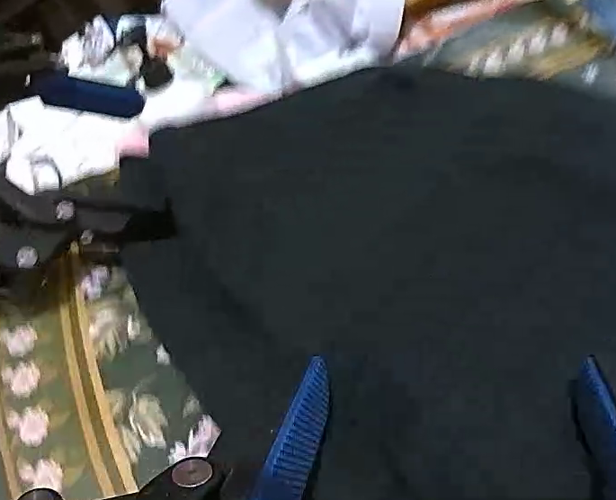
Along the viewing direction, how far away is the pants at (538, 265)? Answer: About 5.7 inches.
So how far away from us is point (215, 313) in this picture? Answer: Somewhere near 6.5 inches.
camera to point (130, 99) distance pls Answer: That's 10.1 inches.
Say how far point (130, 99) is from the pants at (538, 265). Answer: My estimate is 8.1 inches.
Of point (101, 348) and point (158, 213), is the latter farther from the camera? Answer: Yes
